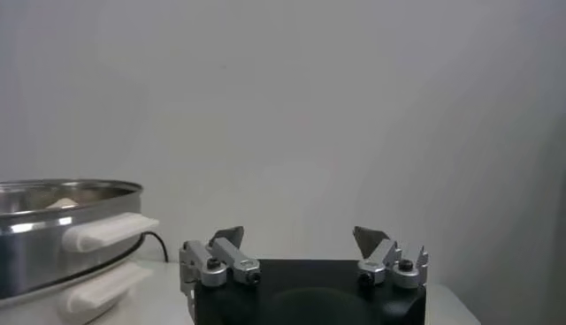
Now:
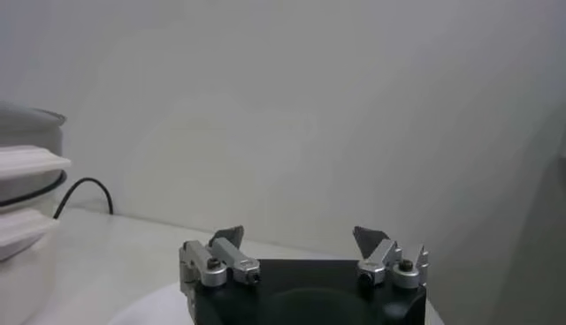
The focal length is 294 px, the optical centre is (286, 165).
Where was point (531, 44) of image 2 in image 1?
[524, 64]
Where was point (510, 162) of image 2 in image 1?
[529, 170]
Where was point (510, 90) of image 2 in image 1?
[514, 106]
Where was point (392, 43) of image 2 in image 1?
[397, 81]
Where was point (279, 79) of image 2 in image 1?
[302, 125]
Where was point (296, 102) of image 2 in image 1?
[320, 143]
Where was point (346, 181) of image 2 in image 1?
[375, 208]
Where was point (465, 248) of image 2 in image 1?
[502, 259]
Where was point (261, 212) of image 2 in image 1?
[300, 245]
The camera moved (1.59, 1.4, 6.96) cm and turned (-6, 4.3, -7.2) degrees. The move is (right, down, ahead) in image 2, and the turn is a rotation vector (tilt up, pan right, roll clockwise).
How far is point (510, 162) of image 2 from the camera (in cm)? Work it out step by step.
Same point in image 1: (529, 170)
Lens distortion: small
With the camera's turn undone = (529, 170) rotated by (6, -4.3, 7.2) degrees = (493, 167)
Disparity in x = 493 - 510 = -17 px
Pixels from centre = 493 - 286 = 207 px
Depth = (focal length * move right - pixels from centre * move ahead) / disparity = (294 * 1.59 - 207 * 6.96) / (-17) = (467.46 - 1440.72) / (-17) = -973.26 / (-17) = 57.3 cm
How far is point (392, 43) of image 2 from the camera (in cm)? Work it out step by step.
Same point in image 1: (397, 81)
Lens distortion: small
With the camera's turn undone = (397, 81) rotated by (6, -4.3, 7.2) degrees = (387, 63)
Disparity in y = 63 - 43 = 20 px
Pixels from centre = 63 - 165 = -102 px
Depth = (focal length * move down - pixels from centre * move ahead) / disparity = (294 * 1.4 - (-102) * 6.96) / 20 = (411.6 - (-709.92)) / 20 = 1121.52 / 20 = 56.1 cm
